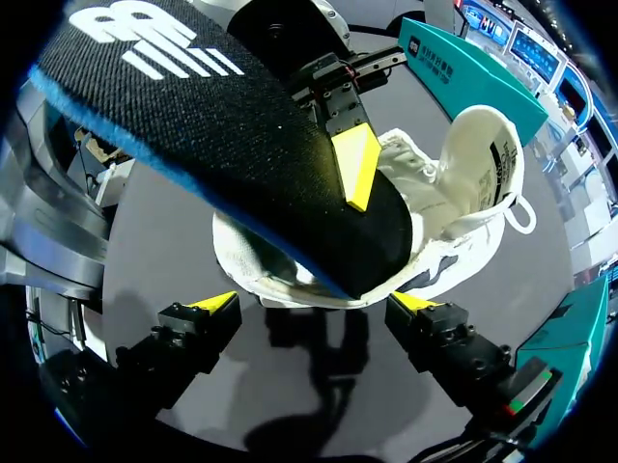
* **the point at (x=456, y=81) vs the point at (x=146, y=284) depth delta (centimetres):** 6.1
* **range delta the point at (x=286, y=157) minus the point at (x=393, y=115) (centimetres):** -22.8
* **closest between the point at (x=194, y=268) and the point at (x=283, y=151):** point at (x=283, y=151)
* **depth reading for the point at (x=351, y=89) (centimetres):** 10.3
